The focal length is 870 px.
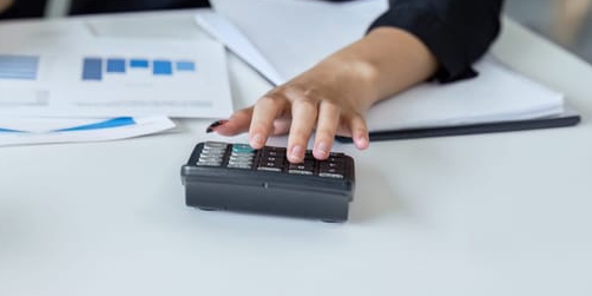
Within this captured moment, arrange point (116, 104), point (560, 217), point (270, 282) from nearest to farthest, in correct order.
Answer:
point (270, 282) < point (560, 217) < point (116, 104)

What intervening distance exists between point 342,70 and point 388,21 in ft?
0.38

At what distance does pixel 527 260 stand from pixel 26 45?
20.8 inches

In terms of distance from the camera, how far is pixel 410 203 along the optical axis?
0.58 m

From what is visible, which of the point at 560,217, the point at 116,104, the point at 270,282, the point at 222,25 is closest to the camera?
the point at 270,282

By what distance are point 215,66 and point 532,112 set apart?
29 centimetres

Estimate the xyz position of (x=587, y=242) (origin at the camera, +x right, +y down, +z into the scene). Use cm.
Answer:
(18, 6, 55)

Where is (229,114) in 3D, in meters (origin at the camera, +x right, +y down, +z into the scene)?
(-0.05, -0.03, 0.71)

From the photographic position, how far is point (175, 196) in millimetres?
576

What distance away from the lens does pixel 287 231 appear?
538mm

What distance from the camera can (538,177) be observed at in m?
0.63

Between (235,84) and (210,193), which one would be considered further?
(235,84)

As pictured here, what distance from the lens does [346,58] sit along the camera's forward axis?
740 millimetres

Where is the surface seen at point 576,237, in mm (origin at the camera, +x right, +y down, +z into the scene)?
(178, 57, 554)

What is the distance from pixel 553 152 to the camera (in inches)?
26.4

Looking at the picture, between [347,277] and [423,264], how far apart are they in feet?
0.16

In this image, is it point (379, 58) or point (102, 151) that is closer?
point (102, 151)

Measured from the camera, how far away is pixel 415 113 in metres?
0.71

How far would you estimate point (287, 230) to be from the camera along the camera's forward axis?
0.54 metres

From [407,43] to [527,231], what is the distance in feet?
0.90

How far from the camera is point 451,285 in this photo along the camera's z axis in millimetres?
496

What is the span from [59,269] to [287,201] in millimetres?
143
